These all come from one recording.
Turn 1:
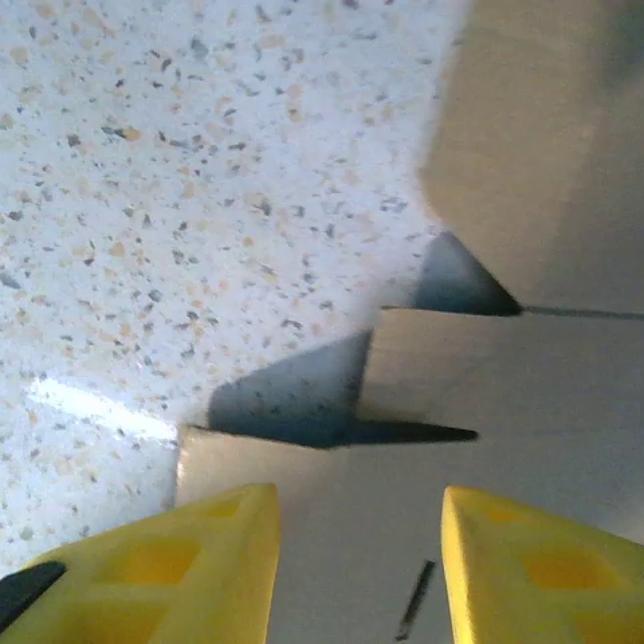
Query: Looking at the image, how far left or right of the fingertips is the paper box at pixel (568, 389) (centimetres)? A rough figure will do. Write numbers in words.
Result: right by eight centimetres
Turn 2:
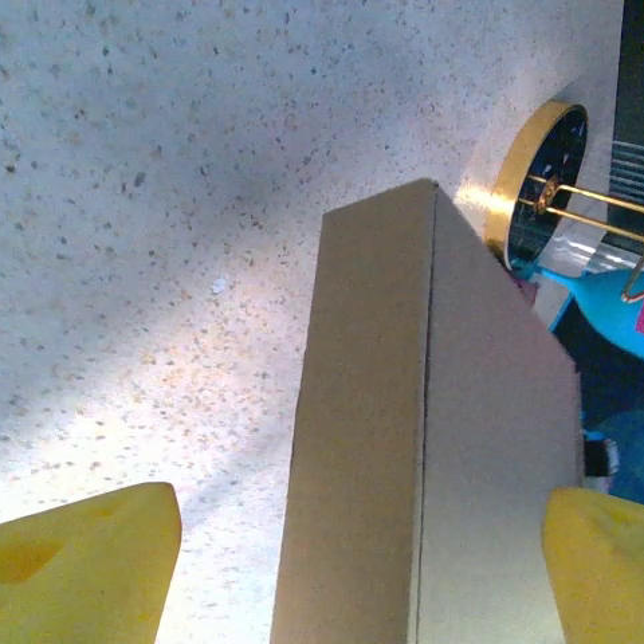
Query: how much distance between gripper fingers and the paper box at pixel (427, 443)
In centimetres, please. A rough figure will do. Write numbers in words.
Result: four centimetres
